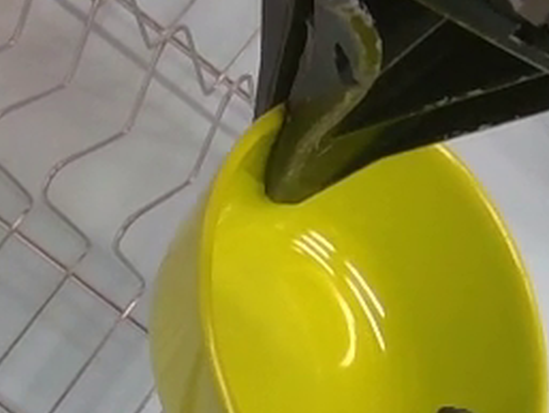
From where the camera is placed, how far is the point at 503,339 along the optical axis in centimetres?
22.2

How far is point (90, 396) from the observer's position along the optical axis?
0.362 meters

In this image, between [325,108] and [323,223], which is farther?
[323,223]

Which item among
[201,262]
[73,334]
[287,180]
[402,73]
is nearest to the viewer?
[201,262]

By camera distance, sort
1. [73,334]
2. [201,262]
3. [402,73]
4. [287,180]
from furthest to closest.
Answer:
[73,334]
[287,180]
[402,73]
[201,262]

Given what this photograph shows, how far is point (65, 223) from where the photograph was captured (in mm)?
376

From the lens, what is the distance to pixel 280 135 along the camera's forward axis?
198 mm

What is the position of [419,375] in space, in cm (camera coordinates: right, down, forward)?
(4.2, 4.8, 23.1)

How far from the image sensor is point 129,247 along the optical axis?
37.8 cm

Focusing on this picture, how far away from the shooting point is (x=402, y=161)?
0.228 metres

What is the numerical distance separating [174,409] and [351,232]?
0.081 m

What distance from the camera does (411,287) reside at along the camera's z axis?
0.237 metres

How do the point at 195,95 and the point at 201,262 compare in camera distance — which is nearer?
the point at 201,262

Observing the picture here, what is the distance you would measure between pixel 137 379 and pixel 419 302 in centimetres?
17.4

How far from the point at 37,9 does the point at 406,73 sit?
260mm

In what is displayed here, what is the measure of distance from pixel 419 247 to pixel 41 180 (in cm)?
20.8

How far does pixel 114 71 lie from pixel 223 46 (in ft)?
0.174

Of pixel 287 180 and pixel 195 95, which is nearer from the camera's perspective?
pixel 287 180

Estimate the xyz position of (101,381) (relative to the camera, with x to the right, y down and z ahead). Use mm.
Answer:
(-78, 79, 364)

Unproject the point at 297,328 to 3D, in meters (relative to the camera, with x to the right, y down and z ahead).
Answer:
(0.007, 0.035, 0.231)

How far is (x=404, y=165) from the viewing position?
0.228m

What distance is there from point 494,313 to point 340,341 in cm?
4.3

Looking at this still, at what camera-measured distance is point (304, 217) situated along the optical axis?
0.767ft
